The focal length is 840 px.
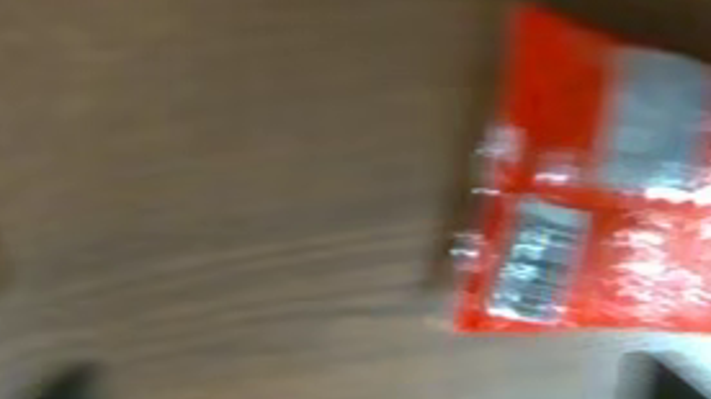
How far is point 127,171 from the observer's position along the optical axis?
0.260 metres

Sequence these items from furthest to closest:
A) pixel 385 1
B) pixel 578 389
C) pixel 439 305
1. pixel 578 389
2. pixel 439 305
3. pixel 385 1

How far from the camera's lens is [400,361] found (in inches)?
11.91

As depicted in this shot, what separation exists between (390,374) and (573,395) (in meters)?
0.073

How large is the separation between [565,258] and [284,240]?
0.092 m

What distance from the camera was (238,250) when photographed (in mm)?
276

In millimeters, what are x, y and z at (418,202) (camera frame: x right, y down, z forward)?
(21, 0, 281)

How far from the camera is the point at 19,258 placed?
0.263m

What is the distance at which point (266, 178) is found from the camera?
269 millimetres

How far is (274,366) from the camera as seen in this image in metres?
0.294

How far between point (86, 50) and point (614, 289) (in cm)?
18.5

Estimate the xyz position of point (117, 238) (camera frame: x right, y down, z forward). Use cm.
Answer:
(-7.5, 1.2, 26.7)

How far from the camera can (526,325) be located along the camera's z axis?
295 millimetres

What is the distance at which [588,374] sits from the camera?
0.320 meters

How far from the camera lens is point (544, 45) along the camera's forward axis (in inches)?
10.33

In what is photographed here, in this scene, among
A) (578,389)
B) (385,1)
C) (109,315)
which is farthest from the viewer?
(578,389)

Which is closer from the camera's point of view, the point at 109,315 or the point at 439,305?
the point at 109,315

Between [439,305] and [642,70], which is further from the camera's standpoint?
[439,305]

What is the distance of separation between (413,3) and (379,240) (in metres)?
0.080

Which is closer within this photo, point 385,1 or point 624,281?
point 385,1

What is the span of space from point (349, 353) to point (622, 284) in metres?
0.096

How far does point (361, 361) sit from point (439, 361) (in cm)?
2.8

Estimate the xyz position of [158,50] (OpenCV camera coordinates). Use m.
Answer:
(-0.059, -0.045, 0.248)
